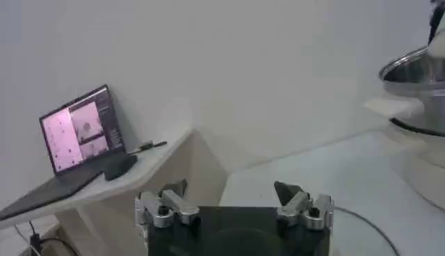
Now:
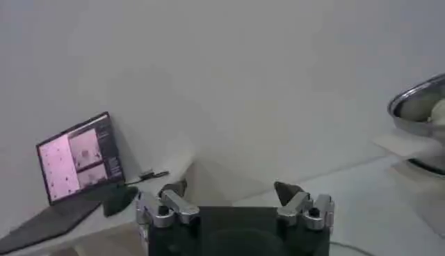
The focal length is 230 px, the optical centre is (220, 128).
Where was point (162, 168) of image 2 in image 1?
[161, 139]
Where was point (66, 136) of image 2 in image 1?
[67, 109]
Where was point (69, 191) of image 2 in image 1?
[73, 162]
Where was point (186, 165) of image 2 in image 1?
[184, 136]
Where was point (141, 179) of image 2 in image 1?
[140, 149]
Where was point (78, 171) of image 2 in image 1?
[80, 143]
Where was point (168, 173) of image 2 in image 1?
[166, 143]
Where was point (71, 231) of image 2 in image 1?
[75, 194]
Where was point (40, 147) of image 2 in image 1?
[43, 120]
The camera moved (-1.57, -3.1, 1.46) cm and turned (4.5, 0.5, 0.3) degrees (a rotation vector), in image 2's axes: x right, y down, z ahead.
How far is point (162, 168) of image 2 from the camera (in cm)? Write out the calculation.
Same point in image 1: (161, 139)
Lens distortion: small
Corrected for the turn = (161, 139) rotated by (-4.5, -0.5, -0.3) degrees = (159, 158)
Shift in y = 158 - 168 = -10 px
Pixels from centre = 158 - 128 = 30 px
Depth = (focal length * move down - pixels from centre * move ahead) / shift = (230 * (-3.1) - 30 * 1.46) / (-10) = (-713 - 43.8) / (-10) = -756.8 / (-10) = 75.7 cm
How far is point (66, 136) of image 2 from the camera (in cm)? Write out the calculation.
Same point in image 1: (67, 109)
Lens distortion: small
Corrected for the turn = (67, 109) rotated by (-4.5, -0.5, -0.3) degrees = (65, 128)
Shift in y = 128 - 136 = -8 px, too small to triangulate
Estimated depth ≈ 86.3 cm
